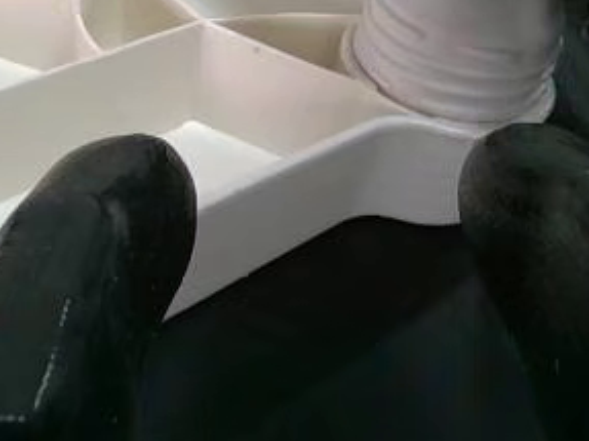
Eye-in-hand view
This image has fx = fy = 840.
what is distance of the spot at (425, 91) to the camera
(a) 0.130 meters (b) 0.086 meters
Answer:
(a)
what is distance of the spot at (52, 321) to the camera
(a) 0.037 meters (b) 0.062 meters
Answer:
(b)
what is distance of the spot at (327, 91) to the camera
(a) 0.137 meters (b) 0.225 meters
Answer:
(a)
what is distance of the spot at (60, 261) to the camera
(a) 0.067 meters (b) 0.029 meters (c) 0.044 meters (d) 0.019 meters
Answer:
(a)
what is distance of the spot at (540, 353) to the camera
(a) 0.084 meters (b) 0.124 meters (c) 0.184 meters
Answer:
(a)
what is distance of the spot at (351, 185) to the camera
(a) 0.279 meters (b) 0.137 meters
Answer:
(b)
